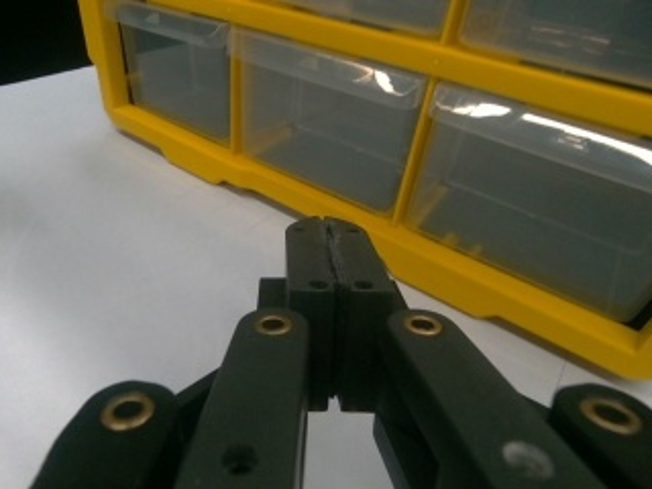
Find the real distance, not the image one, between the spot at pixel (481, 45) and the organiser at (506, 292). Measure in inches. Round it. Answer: As the crow flies, the spot at pixel (481, 45) to the organiser at (506, 292) is 4 inches.
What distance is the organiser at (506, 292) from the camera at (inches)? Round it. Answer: The depth of the organiser at (506, 292) is 9 inches.
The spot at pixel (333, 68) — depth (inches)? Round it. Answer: The distance between the lens and the spot at pixel (333, 68) is 9 inches.
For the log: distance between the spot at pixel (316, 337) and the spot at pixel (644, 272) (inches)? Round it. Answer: The vector from the spot at pixel (316, 337) to the spot at pixel (644, 272) has a length of 7 inches.
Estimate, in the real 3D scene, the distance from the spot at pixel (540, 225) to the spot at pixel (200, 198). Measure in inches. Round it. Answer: The distance separating the spot at pixel (540, 225) and the spot at pixel (200, 198) is roughly 8 inches.
